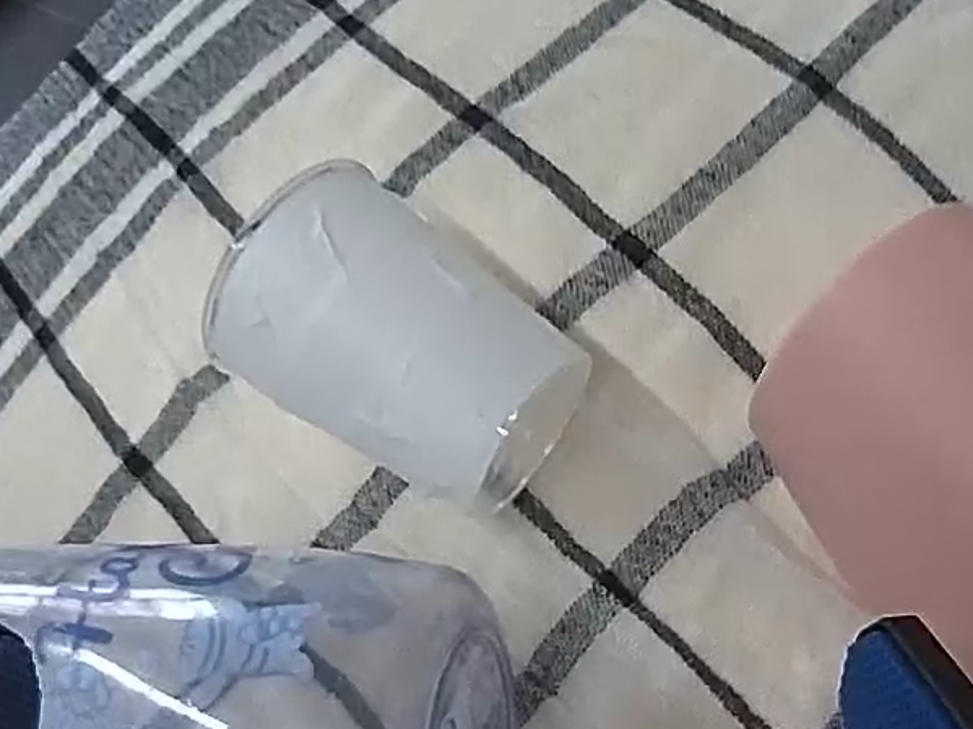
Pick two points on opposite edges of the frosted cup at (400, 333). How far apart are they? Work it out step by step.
Actual size ≈ 4.3 cm
Opposite edges: (335, 436), (457, 246)
Size in pixels = √((457 - 335)² + (436 - 246)²) = 226 px
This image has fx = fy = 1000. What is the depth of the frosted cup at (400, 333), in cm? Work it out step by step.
Distance from the camera = focal length × actual size / size in pixels = 1000 × 4.3 / 226 = 19.0 cm
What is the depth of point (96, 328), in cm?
25.8
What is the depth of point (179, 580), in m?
0.16
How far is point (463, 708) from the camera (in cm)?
14.8
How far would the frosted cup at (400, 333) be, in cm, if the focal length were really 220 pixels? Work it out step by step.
Distance from the camera = focal length × actual size / size in pixels = 220 × 4.3 / 226 = 4.2 cm
